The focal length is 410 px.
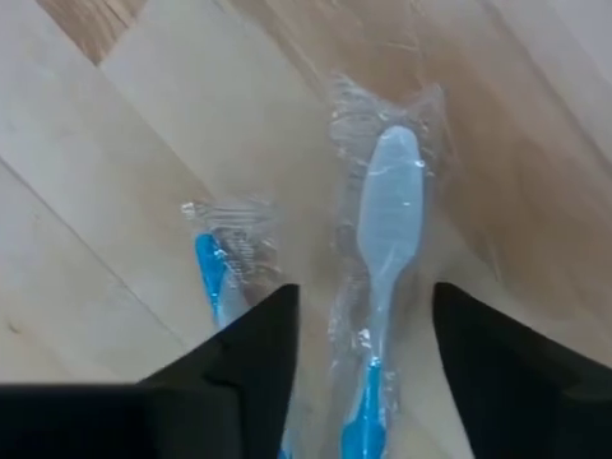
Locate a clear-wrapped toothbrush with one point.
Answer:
[390, 217]

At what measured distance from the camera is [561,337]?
0.332 ft

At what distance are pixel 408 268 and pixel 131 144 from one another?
0.079 meters

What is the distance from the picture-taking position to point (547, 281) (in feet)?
0.319

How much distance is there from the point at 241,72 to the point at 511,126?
0.206 feet

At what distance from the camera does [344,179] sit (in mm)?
98

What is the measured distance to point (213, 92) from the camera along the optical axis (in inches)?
4.01

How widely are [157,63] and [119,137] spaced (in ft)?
0.075

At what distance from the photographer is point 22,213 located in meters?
0.129

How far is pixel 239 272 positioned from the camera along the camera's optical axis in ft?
0.374

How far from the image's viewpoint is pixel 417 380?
11.2 centimetres

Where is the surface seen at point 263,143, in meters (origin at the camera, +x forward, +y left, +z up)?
(0.103, 0.010, 0.021)

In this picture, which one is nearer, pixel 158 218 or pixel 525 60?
pixel 525 60

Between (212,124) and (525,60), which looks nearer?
(525,60)

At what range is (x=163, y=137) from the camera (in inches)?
4.29

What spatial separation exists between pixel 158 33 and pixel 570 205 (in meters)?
0.104

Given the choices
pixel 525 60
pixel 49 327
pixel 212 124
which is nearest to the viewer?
pixel 525 60

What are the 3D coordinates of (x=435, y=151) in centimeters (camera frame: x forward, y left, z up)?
(9.1, -2.9, 1.7)
